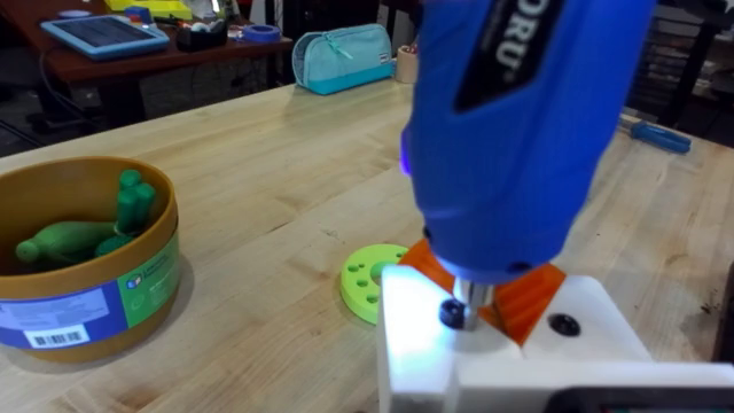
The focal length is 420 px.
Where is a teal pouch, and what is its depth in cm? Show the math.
Pixel: (343, 57)
Edges: (338, 29), (347, 88)
Apparent size = sqrt((347 - 338)**2 + (88 - 29)**2) = 60 px
Physical size ~ 10.2 cm
Distance from the camera = focal length * physical size / apparent size = 420 * 10.2 / 60 = 71.4 cm
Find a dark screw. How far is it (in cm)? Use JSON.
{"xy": [452, 312], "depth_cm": 11.9}
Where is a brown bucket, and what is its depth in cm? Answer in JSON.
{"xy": [69, 310], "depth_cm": 25.6}
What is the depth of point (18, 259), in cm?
30.9
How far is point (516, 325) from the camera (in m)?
0.116
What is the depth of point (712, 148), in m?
0.686
